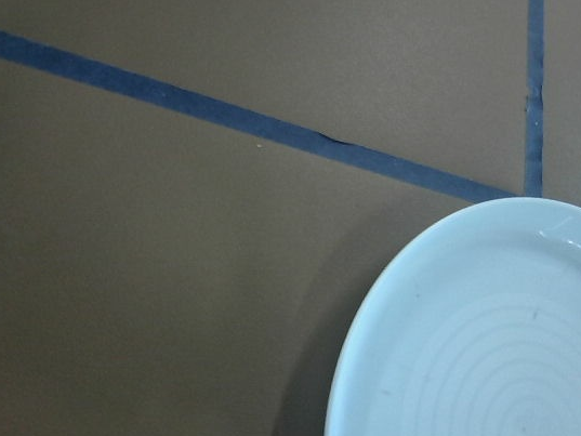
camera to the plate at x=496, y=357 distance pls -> 19.6 cm
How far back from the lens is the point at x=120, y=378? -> 16.1 cm
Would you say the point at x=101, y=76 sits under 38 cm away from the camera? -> Yep
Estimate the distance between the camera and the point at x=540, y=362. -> 20.2 cm
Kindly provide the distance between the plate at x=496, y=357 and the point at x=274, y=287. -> 9.2 cm
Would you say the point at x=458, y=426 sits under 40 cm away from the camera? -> Yep
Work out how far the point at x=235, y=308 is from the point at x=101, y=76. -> 9.5 cm
